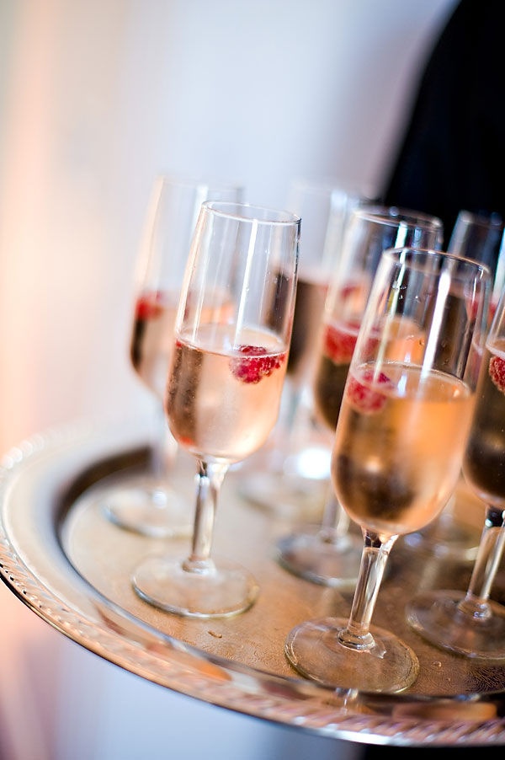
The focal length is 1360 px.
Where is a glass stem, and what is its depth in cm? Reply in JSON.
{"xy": [204, 516], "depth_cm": 65.4}
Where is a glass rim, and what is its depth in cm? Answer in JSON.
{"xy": [435, 255], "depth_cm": 57.2}
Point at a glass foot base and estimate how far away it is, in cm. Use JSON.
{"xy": [349, 661], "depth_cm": 59.9}
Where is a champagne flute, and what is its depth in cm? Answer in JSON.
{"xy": [396, 444], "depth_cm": 56.1}
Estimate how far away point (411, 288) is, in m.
0.562
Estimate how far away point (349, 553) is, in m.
0.730
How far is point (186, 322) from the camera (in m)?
0.617
